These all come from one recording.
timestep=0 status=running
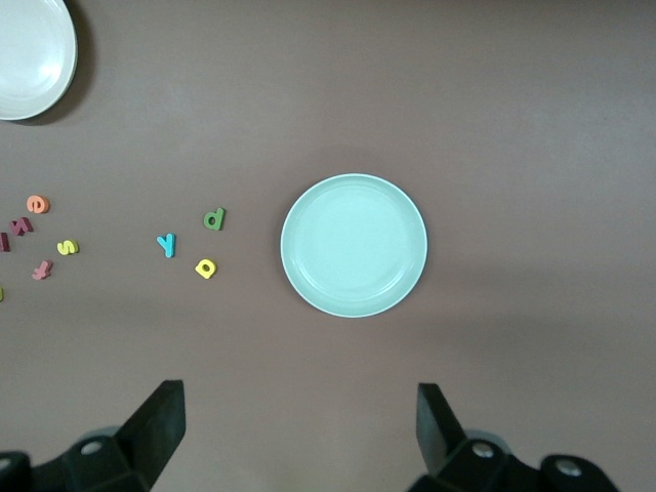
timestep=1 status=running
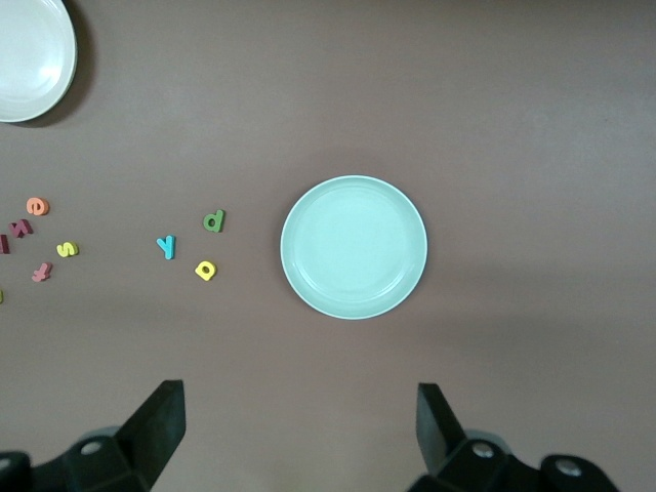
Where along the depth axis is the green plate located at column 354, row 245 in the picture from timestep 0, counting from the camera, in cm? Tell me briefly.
Approximately 56.0 centimeters.
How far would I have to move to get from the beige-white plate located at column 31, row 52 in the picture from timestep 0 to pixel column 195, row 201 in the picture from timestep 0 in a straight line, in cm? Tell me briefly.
Roughly 28.9 centimeters.
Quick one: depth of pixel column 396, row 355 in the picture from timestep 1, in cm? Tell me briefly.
Its depth is about 58.9 centimeters.
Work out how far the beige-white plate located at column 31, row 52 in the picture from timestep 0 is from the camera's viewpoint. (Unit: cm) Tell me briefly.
Roughly 52.8 centimeters from the viewpoint.
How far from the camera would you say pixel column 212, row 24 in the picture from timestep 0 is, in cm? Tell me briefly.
That's 51.8 centimeters.
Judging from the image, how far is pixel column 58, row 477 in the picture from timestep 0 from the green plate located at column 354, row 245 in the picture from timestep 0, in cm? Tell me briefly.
Estimated: 47.7 centimeters.
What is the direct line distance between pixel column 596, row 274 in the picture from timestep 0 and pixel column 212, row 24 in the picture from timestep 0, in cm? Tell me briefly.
I get 63.0 centimeters.
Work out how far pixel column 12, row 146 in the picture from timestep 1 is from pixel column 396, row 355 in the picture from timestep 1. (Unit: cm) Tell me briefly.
~62.5 centimeters
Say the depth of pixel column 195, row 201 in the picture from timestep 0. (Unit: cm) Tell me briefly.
56.0 centimeters from the camera.
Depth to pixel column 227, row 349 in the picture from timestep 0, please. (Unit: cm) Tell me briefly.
Depth: 59.8 centimeters.
